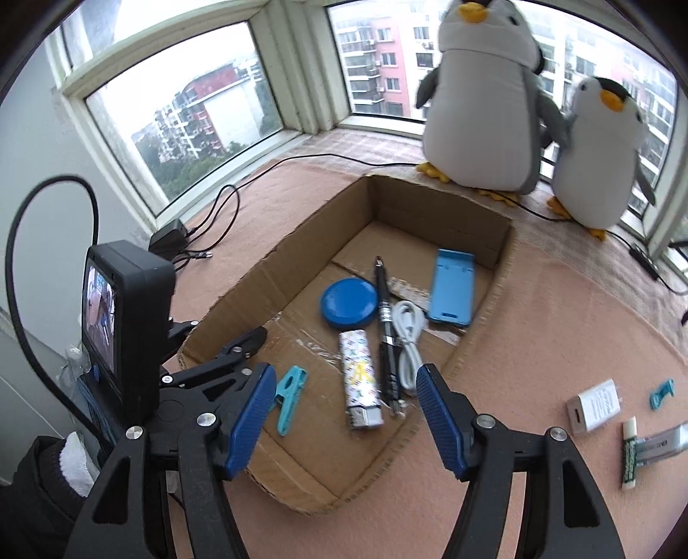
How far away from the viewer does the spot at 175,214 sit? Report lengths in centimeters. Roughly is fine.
41 centimeters
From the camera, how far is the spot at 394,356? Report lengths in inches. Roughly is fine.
8 inches
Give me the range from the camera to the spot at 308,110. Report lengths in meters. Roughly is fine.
0.48 meters
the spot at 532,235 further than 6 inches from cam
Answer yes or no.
yes
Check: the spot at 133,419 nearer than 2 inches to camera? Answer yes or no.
no
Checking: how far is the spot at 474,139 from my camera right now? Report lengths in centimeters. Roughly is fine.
26 centimeters
